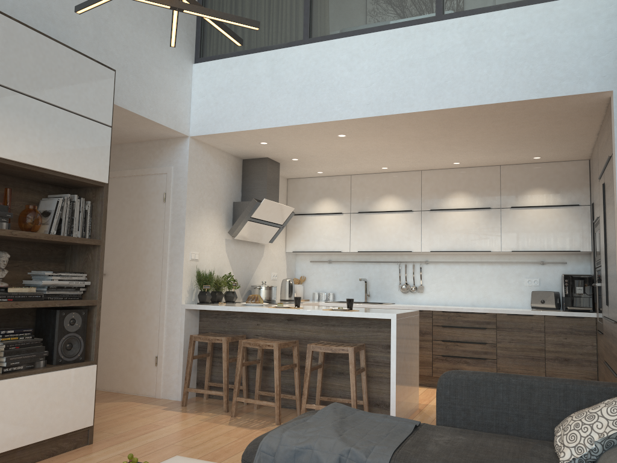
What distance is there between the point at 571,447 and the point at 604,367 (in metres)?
2.86

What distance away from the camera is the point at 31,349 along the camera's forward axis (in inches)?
122

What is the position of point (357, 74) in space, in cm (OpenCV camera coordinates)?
(40, -128, 436)

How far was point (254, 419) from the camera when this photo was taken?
414cm

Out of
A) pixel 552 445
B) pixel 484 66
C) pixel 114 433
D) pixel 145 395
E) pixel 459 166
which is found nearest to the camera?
pixel 552 445

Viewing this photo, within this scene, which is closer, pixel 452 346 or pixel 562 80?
pixel 562 80

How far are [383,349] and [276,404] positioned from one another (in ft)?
3.10

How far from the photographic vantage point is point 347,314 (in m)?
4.18

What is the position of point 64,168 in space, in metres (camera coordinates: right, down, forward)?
(-1.49, -0.38, 3.25)

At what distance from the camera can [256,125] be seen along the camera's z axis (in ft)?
15.4

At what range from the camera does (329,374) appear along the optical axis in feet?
14.5

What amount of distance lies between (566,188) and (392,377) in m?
2.99

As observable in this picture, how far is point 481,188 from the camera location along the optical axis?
19.3ft

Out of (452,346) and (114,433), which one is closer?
(114,433)

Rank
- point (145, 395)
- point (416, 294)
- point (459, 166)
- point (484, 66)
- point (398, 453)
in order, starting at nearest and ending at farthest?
1. point (398, 453)
2. point (484, 66)
3. point (145, 395)
4. point (459, 166)
5. point (416, 294)

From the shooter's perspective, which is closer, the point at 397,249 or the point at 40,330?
the point at 40,330

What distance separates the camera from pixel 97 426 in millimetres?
3851

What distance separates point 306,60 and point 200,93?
1083 millimetres

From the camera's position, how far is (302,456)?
2.13m

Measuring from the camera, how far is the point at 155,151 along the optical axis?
5.13m

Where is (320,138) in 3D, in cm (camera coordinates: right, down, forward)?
(11, -86, 494)

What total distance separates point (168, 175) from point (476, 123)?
2796 mm

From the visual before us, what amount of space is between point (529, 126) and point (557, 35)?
32.8 inches
